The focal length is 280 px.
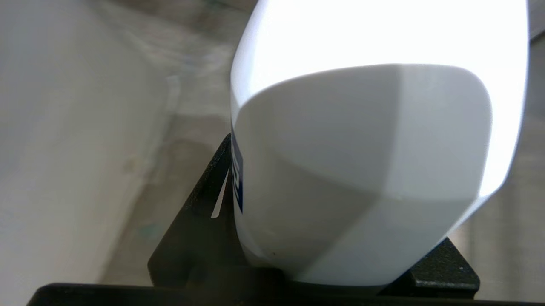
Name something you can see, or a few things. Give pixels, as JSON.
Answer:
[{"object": "white bottle", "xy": [362, 149]}]

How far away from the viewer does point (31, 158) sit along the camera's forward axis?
27.1 cm

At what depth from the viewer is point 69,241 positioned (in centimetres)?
27.5

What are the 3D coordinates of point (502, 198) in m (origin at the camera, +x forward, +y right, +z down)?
(0.382, 0.325, 0.063)

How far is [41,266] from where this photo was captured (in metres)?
0.263

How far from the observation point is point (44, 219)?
0.884 feet

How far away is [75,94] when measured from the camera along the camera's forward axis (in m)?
0.304

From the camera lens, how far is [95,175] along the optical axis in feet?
0.985

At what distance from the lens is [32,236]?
263 millimetres

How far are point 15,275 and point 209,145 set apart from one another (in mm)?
224

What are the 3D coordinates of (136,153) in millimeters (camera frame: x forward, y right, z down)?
(330, -165, -1)

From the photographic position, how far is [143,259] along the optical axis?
0.915 feet
